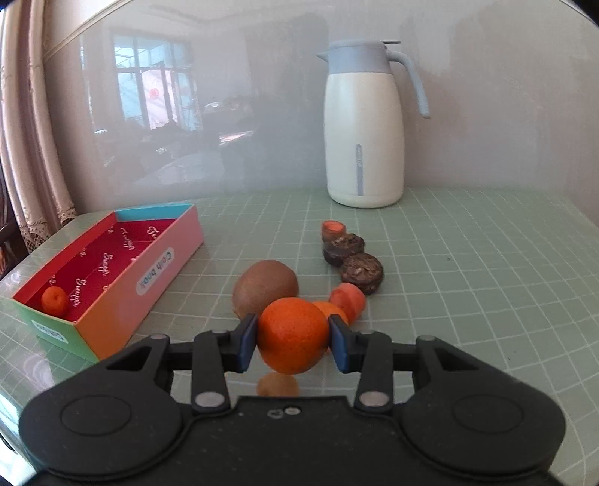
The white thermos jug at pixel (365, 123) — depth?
34.8cm

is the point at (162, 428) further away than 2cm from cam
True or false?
true

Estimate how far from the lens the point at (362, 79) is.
32.0cm

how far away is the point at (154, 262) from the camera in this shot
26.6cm

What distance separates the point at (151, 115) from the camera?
50.1cm

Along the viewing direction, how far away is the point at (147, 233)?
39.0cm

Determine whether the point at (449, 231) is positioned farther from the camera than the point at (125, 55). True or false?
false

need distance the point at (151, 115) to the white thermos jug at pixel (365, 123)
45.9cm

